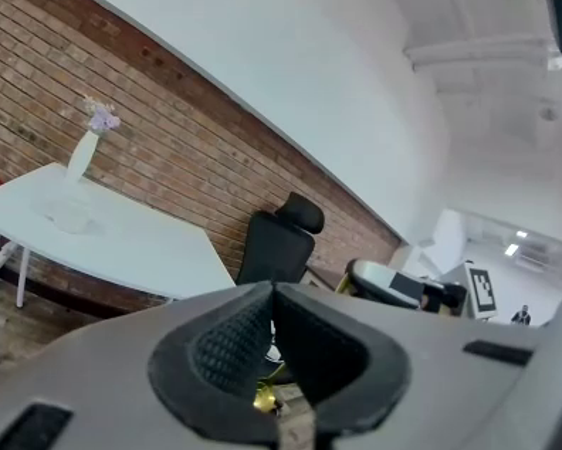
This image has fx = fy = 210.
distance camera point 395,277 21.5 cm
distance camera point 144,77 71.8 cm
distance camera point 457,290 20.1 cm
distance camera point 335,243 195.7 cm
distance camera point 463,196 252.3 cm
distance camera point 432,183 260.9 cm
